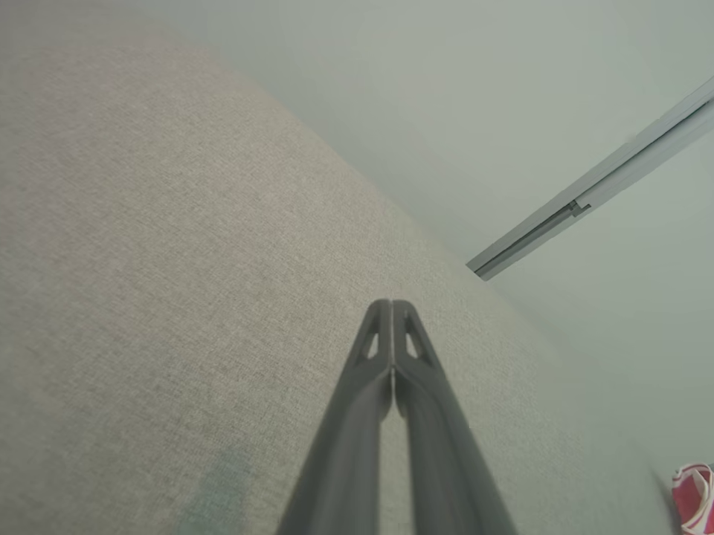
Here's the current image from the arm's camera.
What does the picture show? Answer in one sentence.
A gray gripper is over a plain beige-gray surface beside a pale wall with a metallic-looking rail, with part of a red and white object at the right edge.
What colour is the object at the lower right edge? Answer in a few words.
Red and white
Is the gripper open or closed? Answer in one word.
Closed
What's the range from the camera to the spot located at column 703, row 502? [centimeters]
35.4
